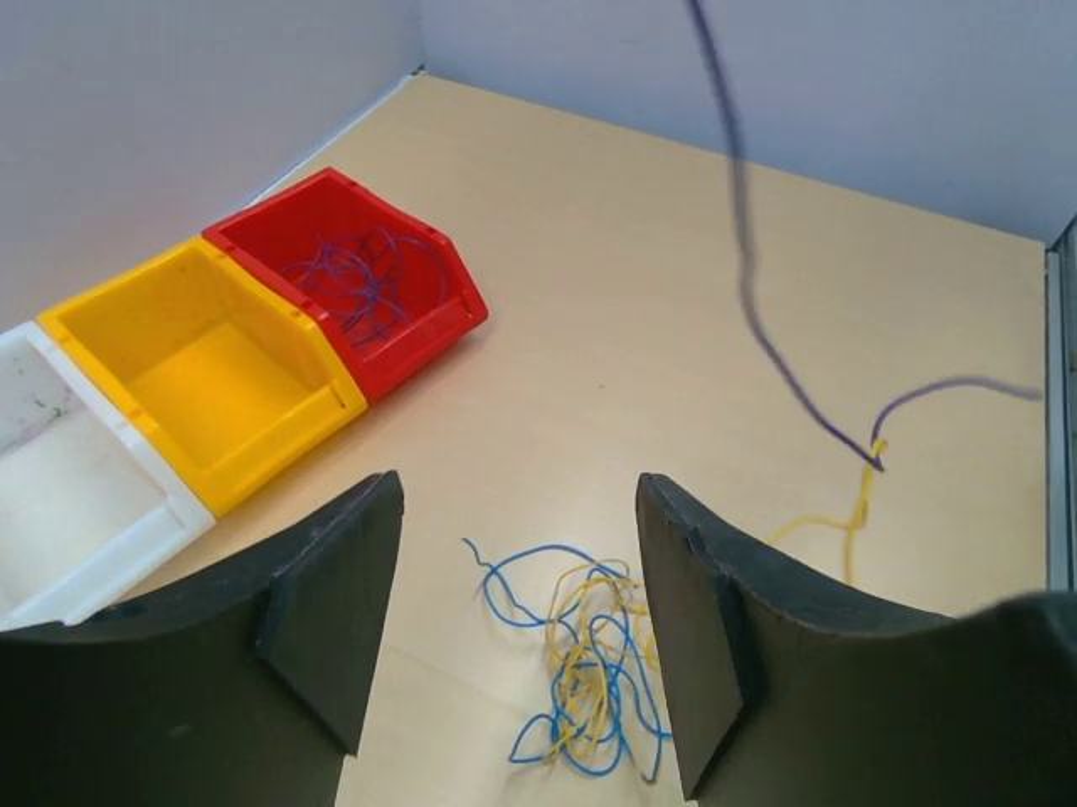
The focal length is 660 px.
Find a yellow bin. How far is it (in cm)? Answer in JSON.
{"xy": [229, 379], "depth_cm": 49.6}
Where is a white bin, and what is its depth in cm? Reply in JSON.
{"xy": [95, 511], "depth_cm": 42.8}
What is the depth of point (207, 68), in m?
0.537
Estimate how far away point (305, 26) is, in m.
0.616
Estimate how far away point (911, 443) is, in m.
0.484
